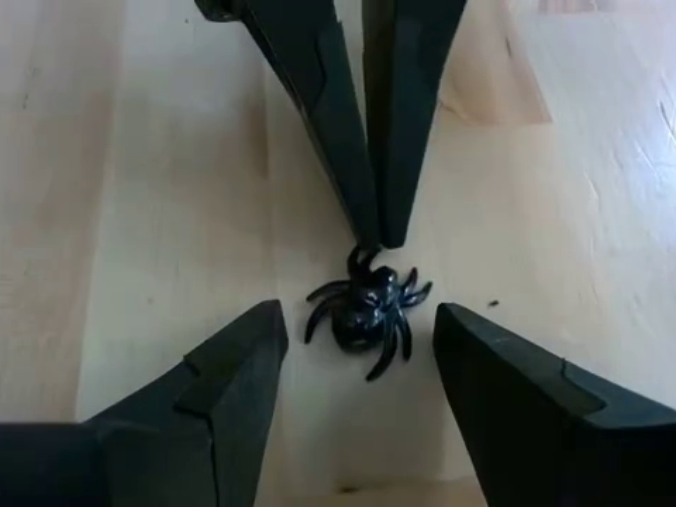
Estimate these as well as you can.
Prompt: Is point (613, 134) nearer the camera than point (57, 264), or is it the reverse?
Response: Point (57, 264)

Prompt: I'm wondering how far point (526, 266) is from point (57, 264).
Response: 10.5 cm

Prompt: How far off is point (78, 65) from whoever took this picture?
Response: 12.1 cm

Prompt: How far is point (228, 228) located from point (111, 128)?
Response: 4.2 cm

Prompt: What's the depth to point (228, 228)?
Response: 10.5 cm

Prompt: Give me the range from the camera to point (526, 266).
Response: 10.7 cm

